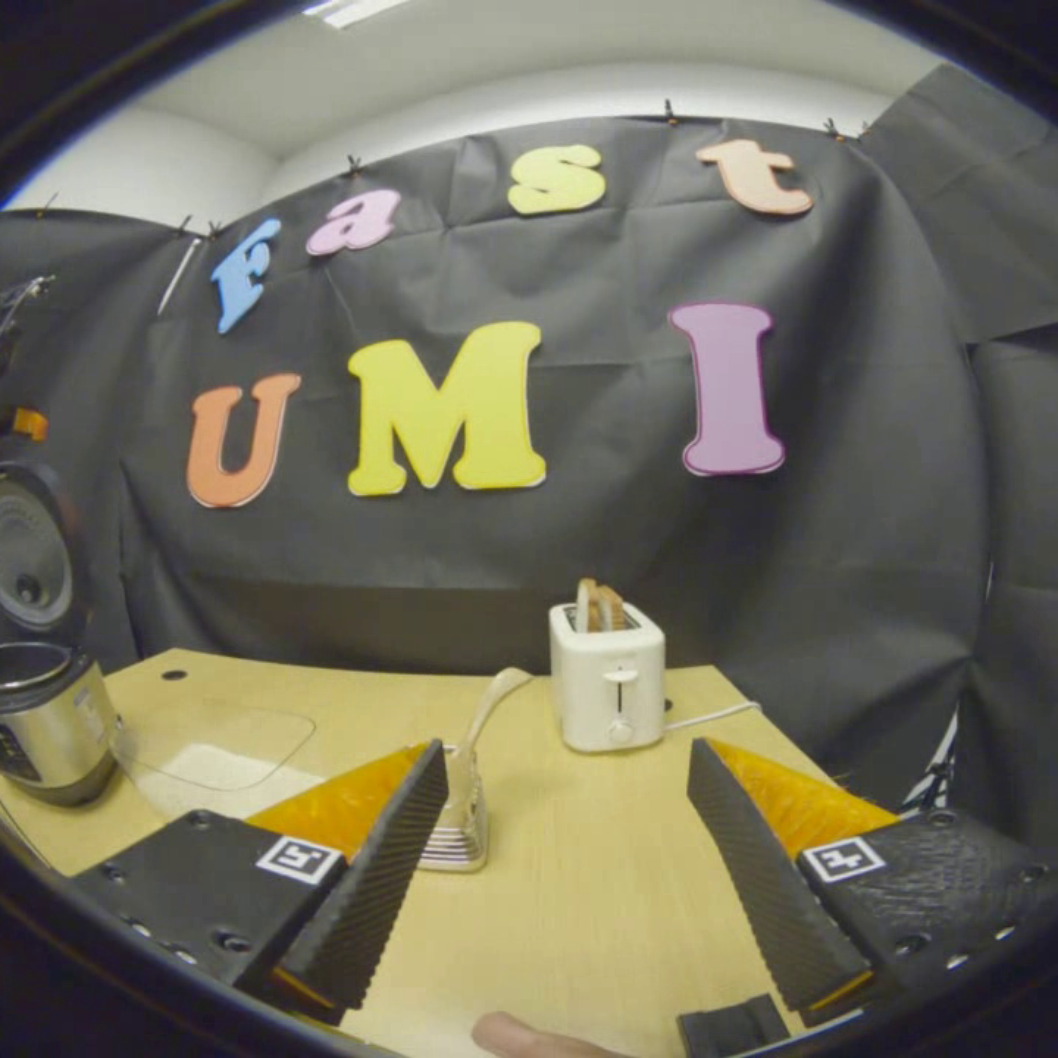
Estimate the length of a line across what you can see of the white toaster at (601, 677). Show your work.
Real size ≈ 12.5 cm
Opposite edges: (551, 678), (663, 676)
Apparent size = √((663 - 551)² + (678 - 676)²) = 112 px
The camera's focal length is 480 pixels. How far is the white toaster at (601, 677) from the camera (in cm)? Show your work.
Distance from the camera = focal length × real size / apparent size = 480 × 12.5 / 112 = 53.6 cm
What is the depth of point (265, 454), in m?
0.804
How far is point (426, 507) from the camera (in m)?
0.762
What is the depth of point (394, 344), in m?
0.742
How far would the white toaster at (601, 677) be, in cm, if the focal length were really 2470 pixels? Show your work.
Distance from the camera = focal length × real size / apparent size = 2470 × 12.5 / 112 = 275.7 cm
